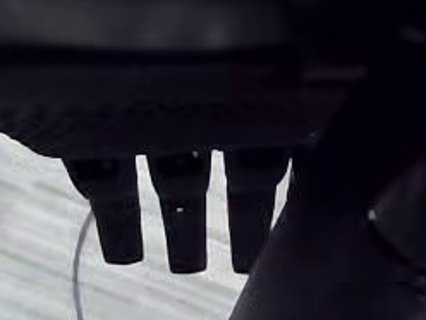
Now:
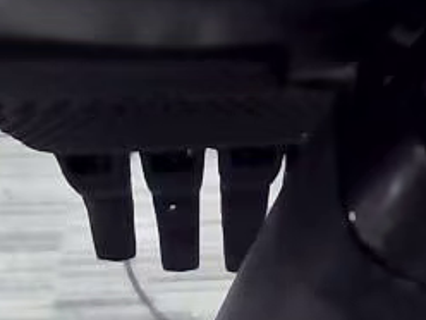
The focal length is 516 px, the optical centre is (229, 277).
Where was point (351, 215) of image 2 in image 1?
on the gripper
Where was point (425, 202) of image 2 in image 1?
on the gripper
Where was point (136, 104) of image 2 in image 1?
on the gripper
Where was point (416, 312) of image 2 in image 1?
on the gripper
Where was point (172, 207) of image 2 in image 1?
on the gripper
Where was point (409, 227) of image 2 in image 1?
on the gripper
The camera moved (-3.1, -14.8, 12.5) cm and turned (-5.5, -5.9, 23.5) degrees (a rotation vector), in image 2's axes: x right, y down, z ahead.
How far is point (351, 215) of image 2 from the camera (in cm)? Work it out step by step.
Same point in image 1: it moves with the camera, so can't triangulate
Estimated depth ≈ 6.3 cm
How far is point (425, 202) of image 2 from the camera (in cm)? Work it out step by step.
Same point in image 1: it moves with the camera, so can't triangulate
Estimated depth ≈ 5.7 cm
